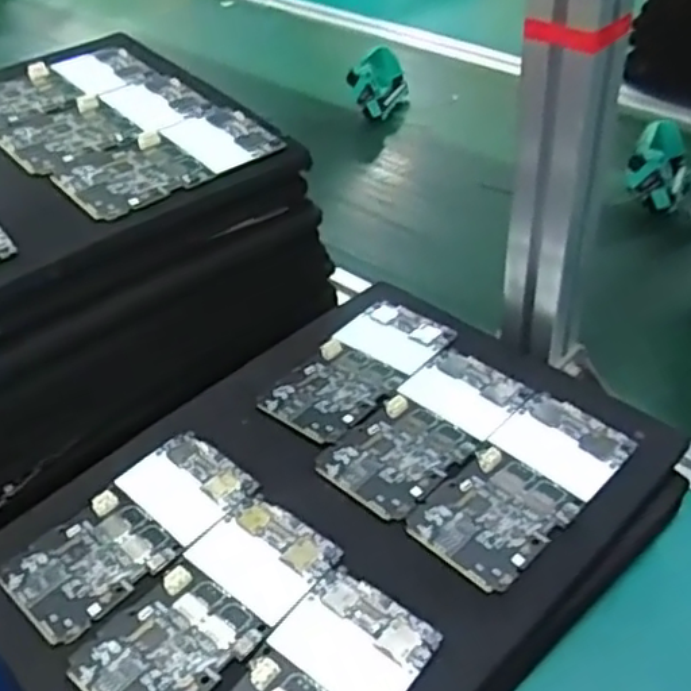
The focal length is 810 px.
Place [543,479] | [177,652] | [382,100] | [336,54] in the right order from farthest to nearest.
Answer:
1. [336,54]
2. [382,100]
3. [543,479]
4. [177,652]

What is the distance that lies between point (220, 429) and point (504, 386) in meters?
0.175

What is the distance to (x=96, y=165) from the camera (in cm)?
49.8

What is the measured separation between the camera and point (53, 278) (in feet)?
1.469

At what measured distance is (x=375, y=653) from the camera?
37.6 centimetres

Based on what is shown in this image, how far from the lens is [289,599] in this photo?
15.70 inches

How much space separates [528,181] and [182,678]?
1.036 feet

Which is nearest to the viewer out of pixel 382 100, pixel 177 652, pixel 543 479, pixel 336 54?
pixel 177 652

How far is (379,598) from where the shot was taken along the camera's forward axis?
0.396 m

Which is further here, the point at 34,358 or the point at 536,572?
the point at 34,358

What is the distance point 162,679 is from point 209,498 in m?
0.104

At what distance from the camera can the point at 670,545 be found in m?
0.469

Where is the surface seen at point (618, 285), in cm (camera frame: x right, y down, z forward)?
(25.8, -5.6, 76.2)

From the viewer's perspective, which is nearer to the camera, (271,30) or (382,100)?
(382,100)

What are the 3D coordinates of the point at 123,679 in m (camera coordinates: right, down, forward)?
(-0.104, 0.156, 0.376)

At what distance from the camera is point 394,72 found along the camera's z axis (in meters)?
0.909

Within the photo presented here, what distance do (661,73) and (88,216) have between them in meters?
0.698

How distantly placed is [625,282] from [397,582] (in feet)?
1.520

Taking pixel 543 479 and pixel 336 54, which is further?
pixel 336 54

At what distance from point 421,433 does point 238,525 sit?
119mm

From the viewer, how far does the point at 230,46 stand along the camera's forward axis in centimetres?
123.9

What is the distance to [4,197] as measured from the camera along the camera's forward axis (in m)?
0.470

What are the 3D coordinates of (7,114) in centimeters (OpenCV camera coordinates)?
(-22.4, -15.3, 54.5)
